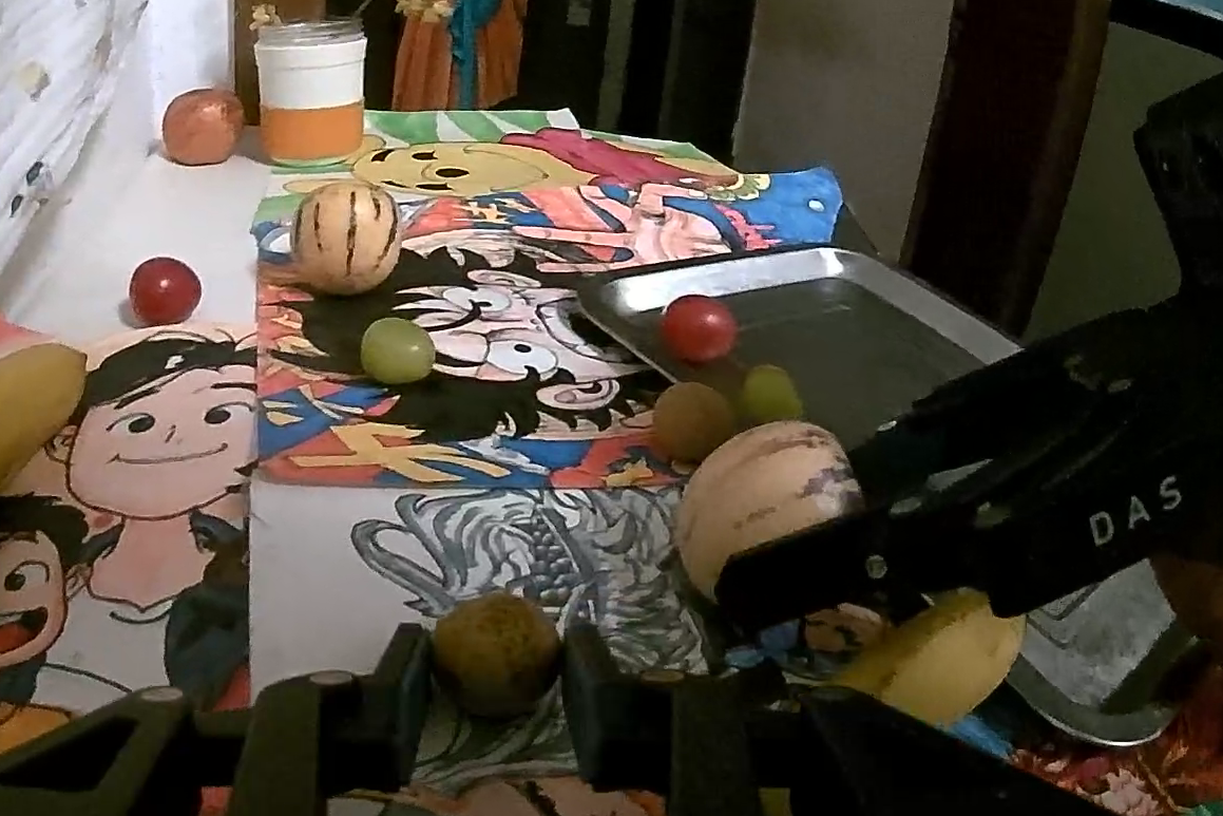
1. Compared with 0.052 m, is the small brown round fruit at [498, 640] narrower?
Yes
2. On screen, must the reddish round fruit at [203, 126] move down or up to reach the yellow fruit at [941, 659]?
Down
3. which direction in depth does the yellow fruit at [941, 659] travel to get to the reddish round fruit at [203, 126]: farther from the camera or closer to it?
Farther
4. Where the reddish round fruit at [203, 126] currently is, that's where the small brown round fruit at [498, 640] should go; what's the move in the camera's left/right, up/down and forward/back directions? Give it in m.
Left: 0.215 m; up: 0.275 m; forward: 0.369 m
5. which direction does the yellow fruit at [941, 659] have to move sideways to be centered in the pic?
Left
